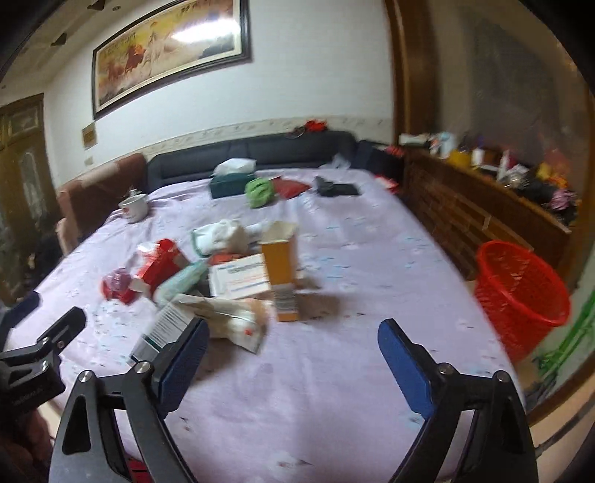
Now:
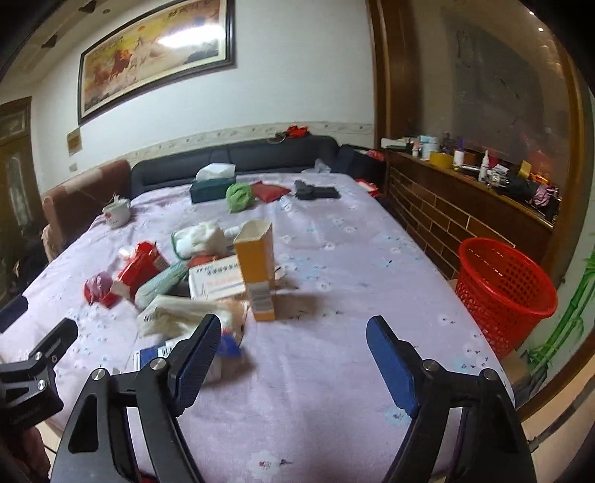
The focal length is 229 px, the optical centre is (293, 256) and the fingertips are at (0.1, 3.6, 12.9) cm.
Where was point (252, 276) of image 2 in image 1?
[277, 278]
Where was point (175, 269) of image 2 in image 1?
[196, 267]
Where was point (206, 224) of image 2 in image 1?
[227, 221]
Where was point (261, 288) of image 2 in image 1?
[285, 289]
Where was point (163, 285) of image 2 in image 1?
[184, 283]
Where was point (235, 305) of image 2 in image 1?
[257, 305]
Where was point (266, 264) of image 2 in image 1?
[291, 265]
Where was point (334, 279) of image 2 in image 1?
[356, 279]
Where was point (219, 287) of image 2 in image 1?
[241, 285]
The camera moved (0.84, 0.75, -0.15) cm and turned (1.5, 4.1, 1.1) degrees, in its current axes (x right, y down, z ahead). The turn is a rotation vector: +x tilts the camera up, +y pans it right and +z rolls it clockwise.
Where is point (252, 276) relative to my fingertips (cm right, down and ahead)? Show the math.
Match in image 1: (277, 278)
Lens distortion: small
Corrected for the turn = (277, 278) rotated by (-1.5, -4.1, -1.1) degrees = (261, 285)
Disparity in x = 261 - 252 = 9 px, too small to triangulate
Depth ~ 21.6 cm
Right of the camera = (x - centre x) * depth / focal length = (252 - 293) * 21.6 / 229 = -3.9 cm
Down from the camera = (y - centre y) * depth / focal length = (276 - 256) * 21.6 / 229 = 1.9 cm
Offset = (right, down, depth) - fingertips = (-3.9, 1.9, 21.6) - (0.1, 3.6, 12.9) = (-4.0, -1.7, 8.7) cm
Between the fingers? no
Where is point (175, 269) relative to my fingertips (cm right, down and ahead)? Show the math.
Match in image 1: (196, 267)
Lens distortion: too large to triangulate
Depth ~ 26.3 cm
Right of the camera ~ -15.0 cm
Down from the camera ~ 1.7 cm
Offset = (right, down, depth) - fingertips = (-15.0, 1.7, 26.3) - (0.1, 3.6, 12.9) = (-15.1, -1.9, 13.4) cm
Between the fingers? no
